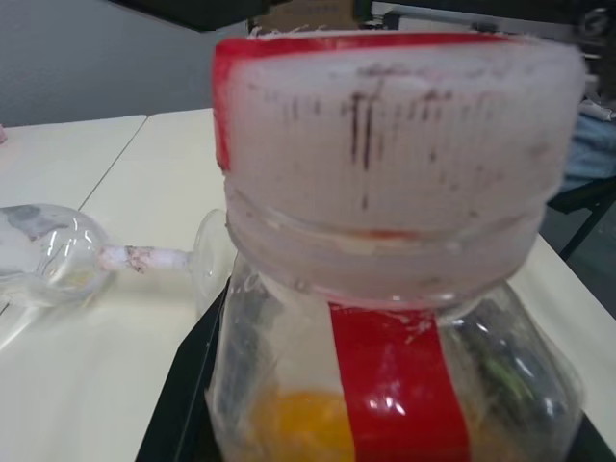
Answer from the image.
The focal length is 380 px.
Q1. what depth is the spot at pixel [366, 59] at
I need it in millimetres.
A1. About 105 millimetres from the camera.

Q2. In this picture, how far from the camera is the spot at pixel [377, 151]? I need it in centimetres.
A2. 11.2 centimetres from the camera.

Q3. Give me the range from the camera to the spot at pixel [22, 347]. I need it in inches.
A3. It's roughly 9.4 inches from the lens.

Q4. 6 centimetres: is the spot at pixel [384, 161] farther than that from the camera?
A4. Yes

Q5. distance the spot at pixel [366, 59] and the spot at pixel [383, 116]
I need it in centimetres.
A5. About 1.6 centimetres, straight-line.

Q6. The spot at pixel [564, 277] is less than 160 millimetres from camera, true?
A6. No

